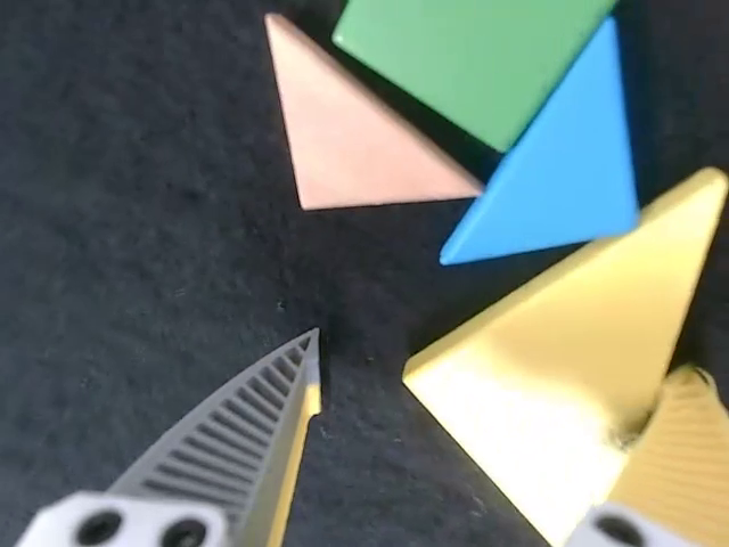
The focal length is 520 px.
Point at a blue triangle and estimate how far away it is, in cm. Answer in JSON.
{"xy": [558, 182], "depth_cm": 9.5}
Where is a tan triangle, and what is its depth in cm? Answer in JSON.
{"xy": [342, 143], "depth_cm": 10.3}
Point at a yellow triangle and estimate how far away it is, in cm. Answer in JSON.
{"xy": [570, 365], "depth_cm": 11.0}
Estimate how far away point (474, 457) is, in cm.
12.4
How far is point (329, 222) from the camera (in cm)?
11.6
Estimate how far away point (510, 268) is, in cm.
11.0
